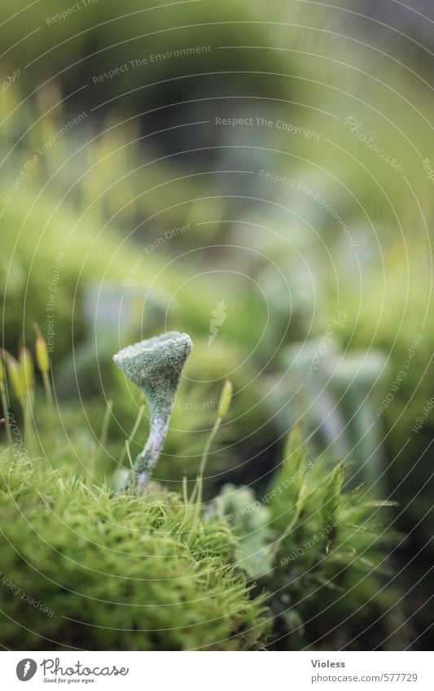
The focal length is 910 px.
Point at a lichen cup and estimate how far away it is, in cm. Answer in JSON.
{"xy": [155, 388], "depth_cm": 8.8}
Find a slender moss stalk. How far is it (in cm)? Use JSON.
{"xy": [43, 364], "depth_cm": 9.1}
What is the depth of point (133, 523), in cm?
8.4
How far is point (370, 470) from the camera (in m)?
0.112
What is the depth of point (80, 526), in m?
0.081
